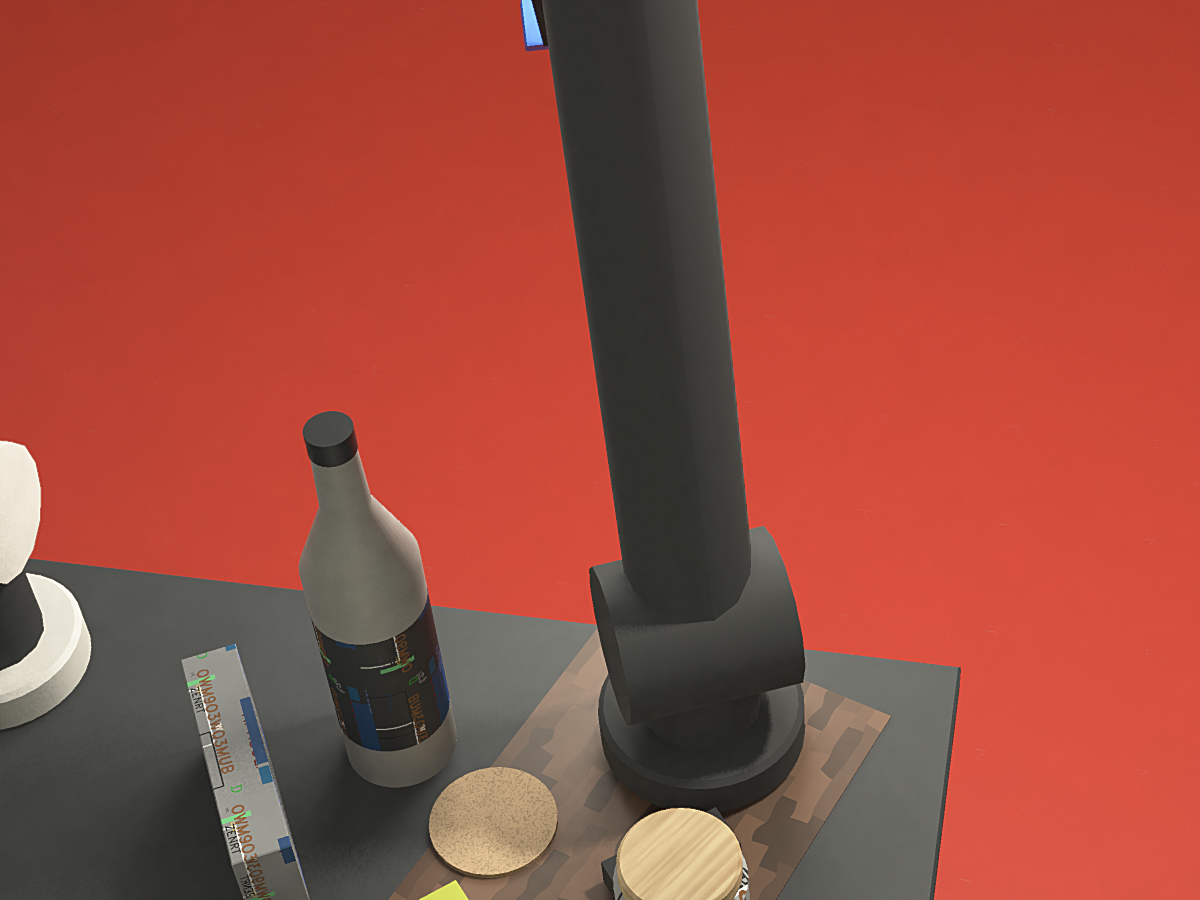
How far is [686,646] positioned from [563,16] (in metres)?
0.41

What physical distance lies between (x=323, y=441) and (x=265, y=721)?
1.043 feet

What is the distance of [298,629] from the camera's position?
4.958ft

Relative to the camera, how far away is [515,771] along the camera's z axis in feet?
4.59

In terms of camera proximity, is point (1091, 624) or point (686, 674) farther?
point (1091, 624)

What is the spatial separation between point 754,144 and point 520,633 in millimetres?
1619

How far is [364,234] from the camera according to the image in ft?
9.53

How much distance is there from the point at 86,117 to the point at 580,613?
1286 millimetres

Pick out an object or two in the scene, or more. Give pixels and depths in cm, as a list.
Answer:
- box [243,778]: 130.2 cm
- bottle [372,619]: 128.4 cm

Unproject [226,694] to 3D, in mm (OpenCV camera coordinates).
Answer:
(-242, 158, 1351)

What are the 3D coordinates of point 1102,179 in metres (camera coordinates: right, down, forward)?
(0.691, -0.372, 2.866)

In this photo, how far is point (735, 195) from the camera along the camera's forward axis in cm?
290.3

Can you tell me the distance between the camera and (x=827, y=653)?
1.46 meters

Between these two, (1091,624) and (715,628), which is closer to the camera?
(715,628)

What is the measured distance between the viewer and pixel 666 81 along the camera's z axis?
1084mm

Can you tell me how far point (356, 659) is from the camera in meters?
1.31

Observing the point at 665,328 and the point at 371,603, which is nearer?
the point at 665,328

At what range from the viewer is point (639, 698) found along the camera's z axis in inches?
50.81
